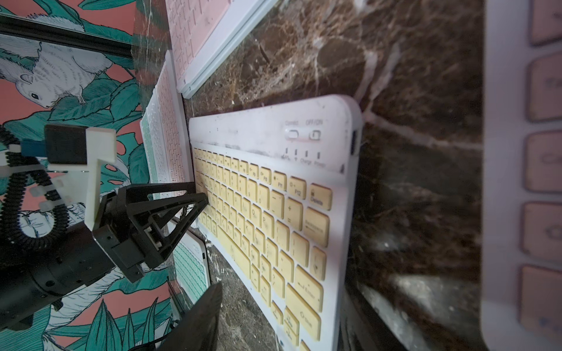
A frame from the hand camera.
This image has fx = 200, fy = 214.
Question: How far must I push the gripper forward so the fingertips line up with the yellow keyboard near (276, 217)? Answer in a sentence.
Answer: The remaining forward travel before the fingers are even with the yellow keyboard near (276, 217) is 1.3 in.

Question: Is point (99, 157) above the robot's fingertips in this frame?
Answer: Yes.

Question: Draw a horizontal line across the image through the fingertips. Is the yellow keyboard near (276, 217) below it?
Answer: No.

